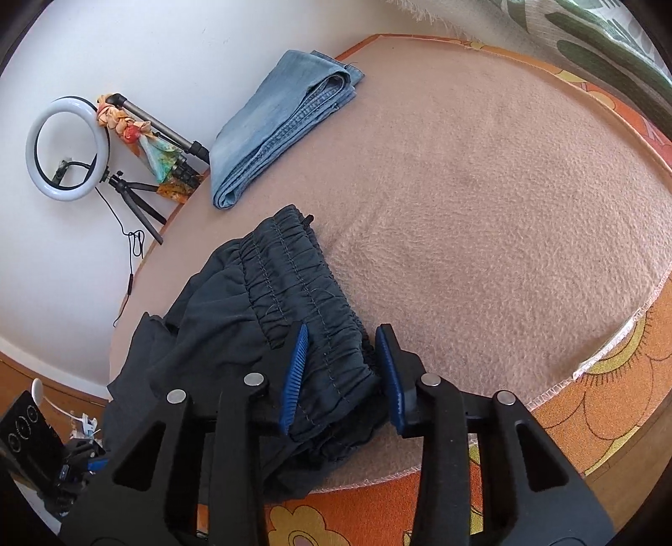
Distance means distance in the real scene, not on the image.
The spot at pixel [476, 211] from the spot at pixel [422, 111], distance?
~11.7 cm.

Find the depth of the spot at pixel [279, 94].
~31.2 cm.

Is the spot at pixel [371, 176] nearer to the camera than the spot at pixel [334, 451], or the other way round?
The spot at pixel [334, 451].

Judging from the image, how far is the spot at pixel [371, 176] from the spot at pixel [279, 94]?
~25.2 cm.

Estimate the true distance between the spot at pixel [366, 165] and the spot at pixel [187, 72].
~45.9 cm.

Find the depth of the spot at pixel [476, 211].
~12.5 cm.

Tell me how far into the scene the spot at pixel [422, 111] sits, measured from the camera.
~18.3 cm.

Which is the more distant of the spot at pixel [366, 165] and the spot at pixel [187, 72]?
The spot at pixel [187, 72].

